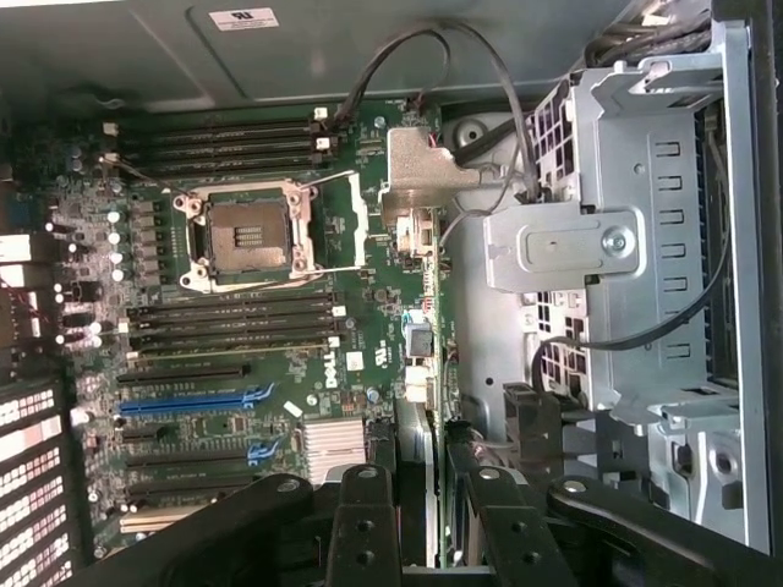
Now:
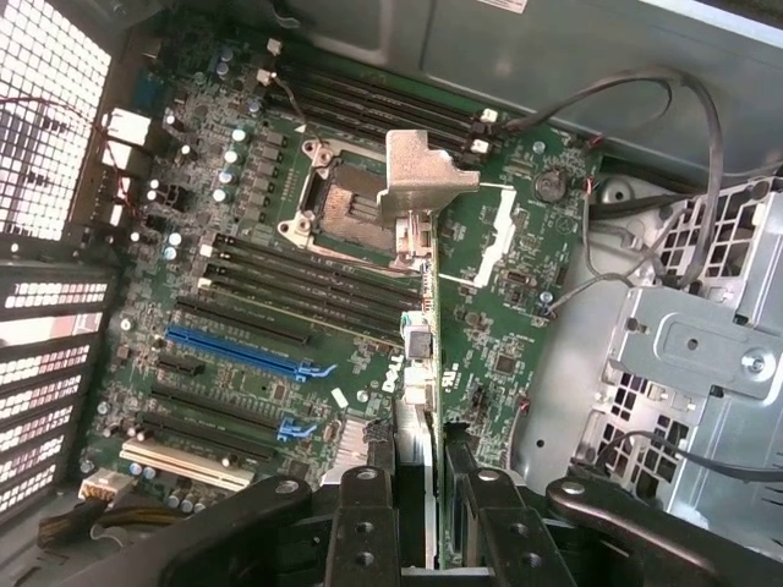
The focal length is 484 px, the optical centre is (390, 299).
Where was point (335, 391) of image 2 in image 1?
[287, 405]
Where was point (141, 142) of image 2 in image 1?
[28, 257]
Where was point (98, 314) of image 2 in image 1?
[57, 417]
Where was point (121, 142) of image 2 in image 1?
[10, 264]
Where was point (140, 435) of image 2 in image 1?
[132, 508]
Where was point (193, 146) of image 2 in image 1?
[80, 241]
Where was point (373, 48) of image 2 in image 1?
[199, 95]
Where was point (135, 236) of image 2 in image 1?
[59, 339]
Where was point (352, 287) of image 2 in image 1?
[266, 309]
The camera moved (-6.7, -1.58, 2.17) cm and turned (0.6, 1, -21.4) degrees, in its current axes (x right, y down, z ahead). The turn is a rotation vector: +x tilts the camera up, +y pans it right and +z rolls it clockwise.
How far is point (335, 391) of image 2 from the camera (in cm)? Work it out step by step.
Same point in image 1: (287, 405)
Lens distortion: small
With the camera's turn undone = (287, 405) rotated by (-0.6, -1, 21.4) degrees = (245, 364)
Disparity in x = 245 - 335 = -90 px
Pixels from centre = 245 - 390 = -145 px
Depth = (focal length × move right - pixels from centre × move ahead) / disparity = (484 × (-6.7) - (-145) × 2.17) / (-90) = (-3242.8 - (-314.65)) / (-90) = -2928.15 / (-90) = 32.5 cm
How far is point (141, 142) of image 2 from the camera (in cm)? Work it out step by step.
Same point in image 1: (28, 257)
Lens distortion: small
With the camera's turn undone = (28, 257) rotated by (-0.6, -1, 21.4) degrees = (56, 129)
Disparity in x = 56 - 141 = -85 px
Pixels from centre = 56 - 390 = -334 px
Depth = (focal length × move right - pixels from centre × move ahead) / disparity = (484 × (-6.7) - (-334) × 2.17) / (-85) = (-3242.8 - (-724.78)) / (-85) = -2518.02 / (-85) = 29.6 cm
